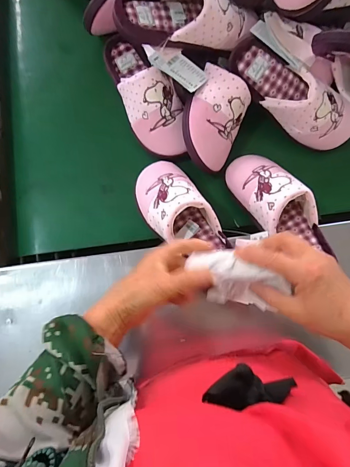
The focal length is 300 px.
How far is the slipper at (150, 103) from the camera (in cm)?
50.8
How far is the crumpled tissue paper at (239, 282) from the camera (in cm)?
33.2
